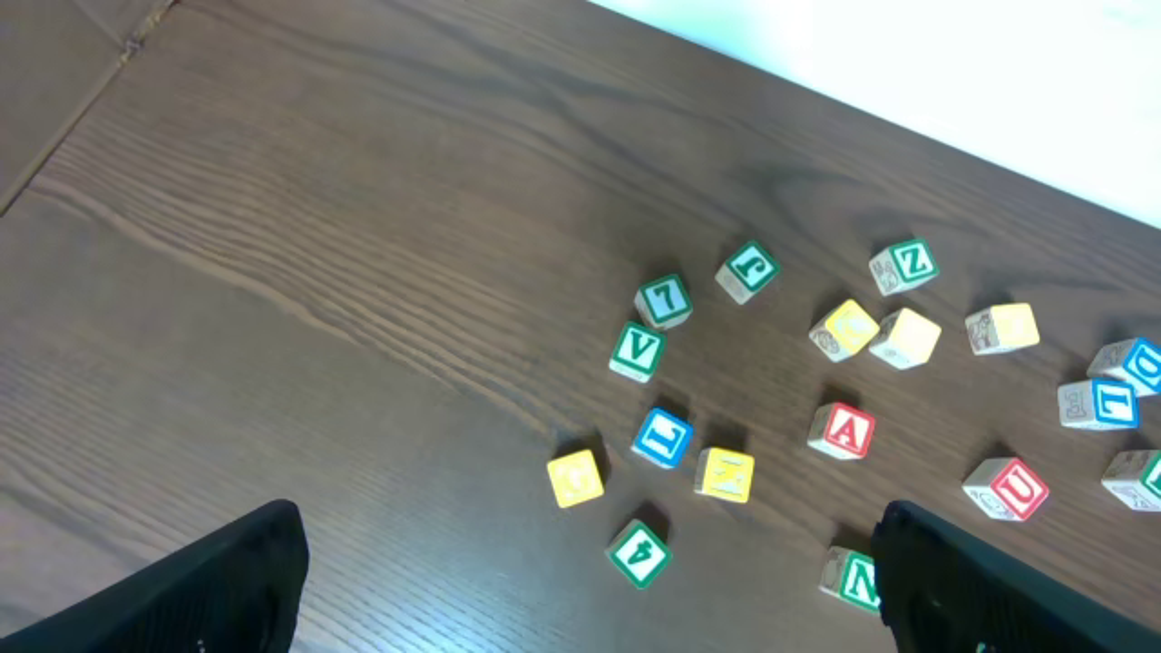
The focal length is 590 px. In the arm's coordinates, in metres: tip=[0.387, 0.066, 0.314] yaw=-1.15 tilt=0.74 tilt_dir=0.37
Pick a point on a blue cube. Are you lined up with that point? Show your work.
Blue cube: at (666, 434)
Going straight down, the gripper lands at: (558, 507)
Gap right in the image ≈ 0.070 m
Gap up in the image ≈ 0.048 m
Image right, in the arm's axes = (cos(yaw), sin(yaw)) = (cos(-1.15), sin(-1.15)) = (0.408, -0.913)
Image up, in the arm's axes = (-sin(yaw), cos(yaw)) = (0.913, 0.408)
Move = gap right · image right + gap up · image up = 0.070 · (0.408, -0.913) + 0.048 · (0.913, 0.408) = (0.072, -0.044) m
Goal = tip + move = (0.387, 0.066) + (0.072, -0.044) = (0.459, 0.022) m
Distance to move = √(0.072² + (-0.044)²) = 0.084 m
Lined up (within 0.02 m)? 0.084 ≥ 0.02, so no
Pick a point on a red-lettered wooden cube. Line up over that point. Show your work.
Red-lettered wooden cube: at (1005, 488)
Going straight down, the gripper lands at: (558, 507)
Gap right in the image ≈ 0.295 m
Gap up in the image ≈ 0.015 m
Image right, in the arm's axes = (cos(yaw), sin(yaw)) = (cos(-1.15), sin(-1.15)) = (0.408, -0.913)
Image up, in the arm's axes = (-sin(yaw), cos(yaw)) = (0.913, 0.408)
Move = gap right · image right + gap up · image up = 0.295 · (0.408, -0.913) + 0.015 · (0.913, 0.408) = (0.134, -0.263) m
Goal = tip + move = (0.387, 0.066) + (0.134, -0.263) = (0.521, -0.197) m
Distance to move = √(0.134² + (-0.263)²) = 0.295 m
Already lined up (within 0.02 m)? 0.295 ≥ 0.02, so no
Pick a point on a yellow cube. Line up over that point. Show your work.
Yellow cube: at (574, 474)
Going straight down, the gripper lands at: (558, 507)
Gap right in the image ≈ 0.009 m
Gap up in the image ≈ 0.021 m
Image right, in the arm's axes = (cos(yaw), sin(yaw)) = (cos(-1.15), sin(-1.15)) = (0.408, -0.913)
Image up, in the arm's axes = (-sin(yaw), cos(yaw)) = (0.913, 0.408)
Move = gap right · image right + gap up · image up = 0.009 · (0.408, -0.913) + 0.021 · (0.913, 0.408) = (0.023, 0.000) m
Goal = tip + move = (0.387, 0.066) + (0.023, 0.000) = (0.410, 0.066) m
Distance to move = √(0.023² + 0.000²) = 0.023 m
Already lined up (within 0.02 m)? 0.023 ≥ 0.02, so no
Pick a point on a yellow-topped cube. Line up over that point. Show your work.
Yellow-topped cube: at (904, 341)
Going straight down, the gripper lands at: (558, 507)
Gap right in the image ≈ 0.238 m
Gap up in the image ≈ 0.114 m
Image right, in the arm's axes = (cos(yaw), sin(yaw)) = (cos(-1.15), sin(-1.15)) = (0.408, -0.913)
Image up, in the arm's axes = (-sin(yaw), cos(yaw)) = (0.913, 0.408)
Move = gap right · image right + gap up · image up = 0.238 · (0.408, -0.913) + 0.114 · (0.913, 0.408) = (0.201, -0.171) m
Goal = tip + move = (0.387, 0.066) + (0.201, -0.171) = (0.588, -0.105) m
Distance to move = √(0.201² + (-0.171)²) = 0.264 m
Already lined up (within 0.02 m)? 0.264 ≥ 0.02, so no
